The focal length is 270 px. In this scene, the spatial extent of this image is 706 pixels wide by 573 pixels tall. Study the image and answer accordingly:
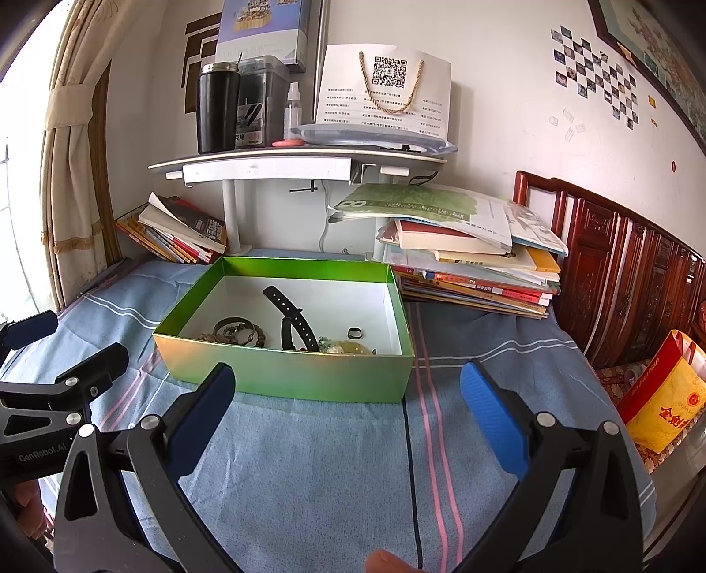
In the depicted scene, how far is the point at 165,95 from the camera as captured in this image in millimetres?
466

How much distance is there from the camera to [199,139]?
0.339 meters

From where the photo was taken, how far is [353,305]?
42.8cm

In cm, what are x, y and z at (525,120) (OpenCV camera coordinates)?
(42.1, -39.7, 45.4)

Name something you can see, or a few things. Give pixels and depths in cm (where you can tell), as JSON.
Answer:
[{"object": "blue striped cloth", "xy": [331, 485], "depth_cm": 18.6}, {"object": "black strap", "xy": [291, 318], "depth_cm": 27.5}, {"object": "small dark ring", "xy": [354, 333]}, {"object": "yellow bag", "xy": [662, 397]}, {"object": "green box", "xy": [283, 375], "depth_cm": 24.7}, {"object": "carved wooden headboard", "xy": [618, 273]}]

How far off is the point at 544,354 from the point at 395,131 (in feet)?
1.295

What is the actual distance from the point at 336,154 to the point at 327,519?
37.2 centimetres

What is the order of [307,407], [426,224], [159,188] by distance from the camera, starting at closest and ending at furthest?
[307,407], [426,224], [159,188]

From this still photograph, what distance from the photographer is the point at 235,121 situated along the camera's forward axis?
35.2 cm

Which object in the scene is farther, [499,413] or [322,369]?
[322,369]

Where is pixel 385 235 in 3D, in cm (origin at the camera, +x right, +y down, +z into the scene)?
(6.1, -8.5, 44.4)

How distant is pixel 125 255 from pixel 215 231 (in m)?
0.267

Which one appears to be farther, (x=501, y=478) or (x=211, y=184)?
(x=211, y=184)

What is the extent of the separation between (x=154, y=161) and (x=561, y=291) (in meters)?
1.213

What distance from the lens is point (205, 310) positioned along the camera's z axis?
35.0cm

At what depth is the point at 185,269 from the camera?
50.0 centimetres

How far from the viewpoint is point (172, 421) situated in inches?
2.46

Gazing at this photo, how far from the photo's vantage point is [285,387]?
257mm
